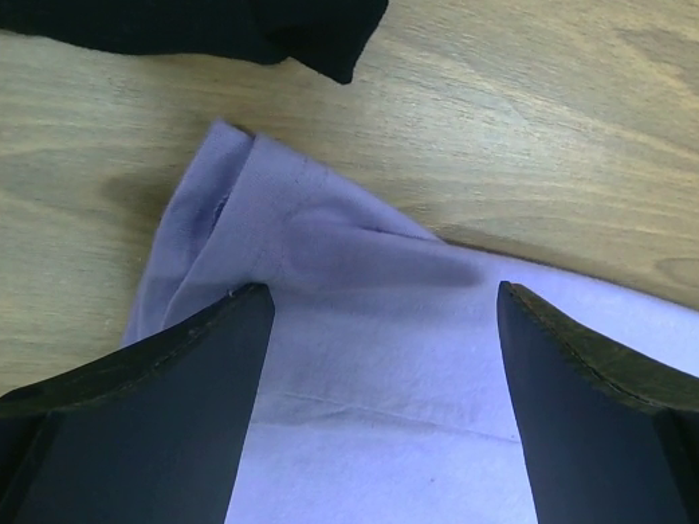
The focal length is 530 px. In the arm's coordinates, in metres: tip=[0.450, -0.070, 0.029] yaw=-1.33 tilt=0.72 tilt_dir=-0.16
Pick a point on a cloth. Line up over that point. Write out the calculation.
Cloth: pixel (385, 446)
Where the gripper would land: (369, 279)
Offset right in the image ≈ 0.007 m
Offset up in the image ≈ -0.067 m
Image right, in the arm's axes = (cos(yaw), sin(yaw)) = (cos(-1.33), sin(-1.33)) = (0.238, -0.971)
Image up, in the arm's axes = (-sin(yaw), cos(yaw)) = (0.971, 0.238)
Move = offset right × image right + offset up × image up = 0.007 × (0.238, -0.971) + (-0.067) × (0.971, 0.238) = (-0.063, -0.023) m
New position = tip + move = (0.450, -0.070) + (-0.063, -0.023) = (0.387, -0.093) m
Length of the move = √((-0.063)² + (-0.023)²) = 0.067 m
Lined up to begin with (within 0.02 m)? 0.067 ≥ 0.02, so no
